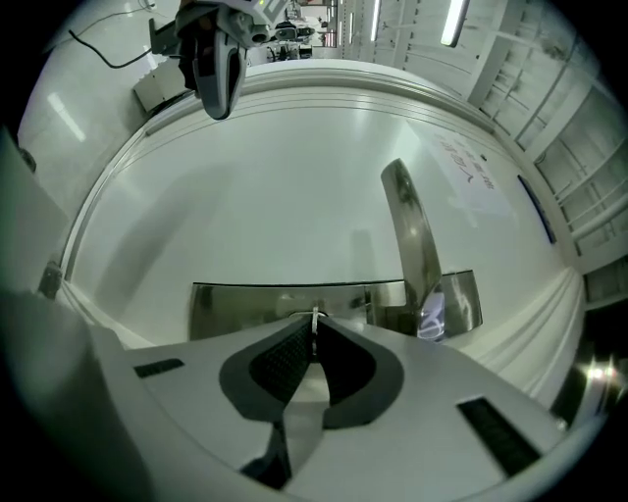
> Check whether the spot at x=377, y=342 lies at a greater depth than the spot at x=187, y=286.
no
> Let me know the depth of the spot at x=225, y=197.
Seen from the camera, the spot at x=225, y=197 lies at a depth of 18.6 centimetres.
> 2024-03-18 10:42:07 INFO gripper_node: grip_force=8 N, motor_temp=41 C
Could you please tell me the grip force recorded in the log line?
The recorded grip force is 8 N.
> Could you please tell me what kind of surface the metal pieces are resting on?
A smooth, pale work surface
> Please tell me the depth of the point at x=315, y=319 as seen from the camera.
Measured from the camera, the point at x=315, y=319 is 10.0 centimetres away.
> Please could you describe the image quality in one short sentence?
The image has strong fisheye distortion, with dark corners and a slightly soft look.
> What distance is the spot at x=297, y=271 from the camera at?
The spot at x=297, y=271 lies at roughly 14.7 centimetres from the camera.
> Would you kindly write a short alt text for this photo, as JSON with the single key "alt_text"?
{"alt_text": "Fisheye view from a gripper, with shiny metal pieces in front of it and another dark gripper at the upper left"}
